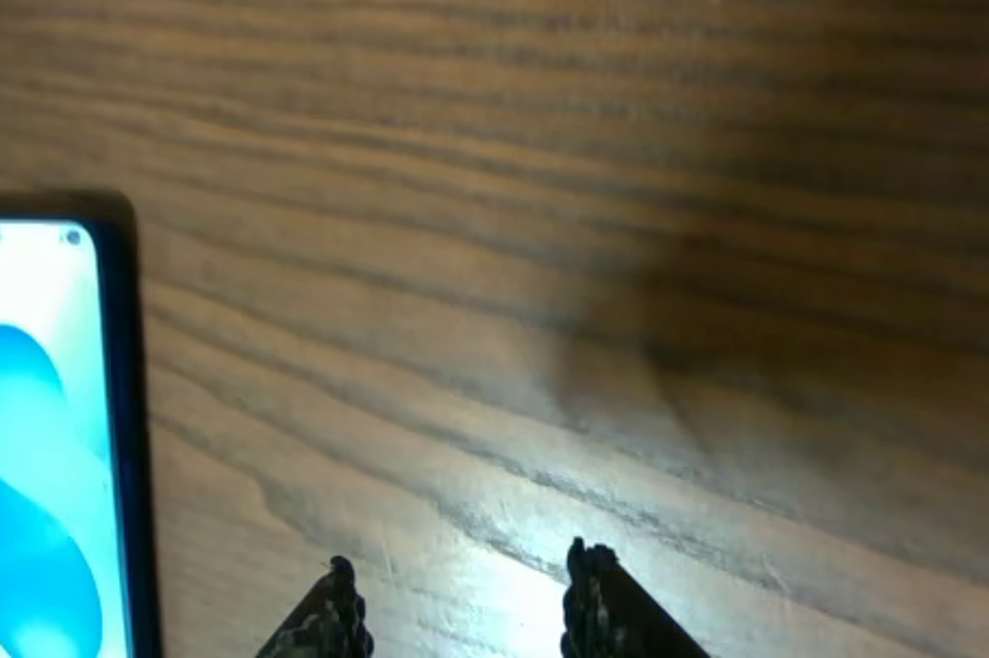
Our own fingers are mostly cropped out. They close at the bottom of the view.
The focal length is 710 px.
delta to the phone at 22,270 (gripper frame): left: 10.3 cm / up: 2.2 cm / forward: 9.3 cm
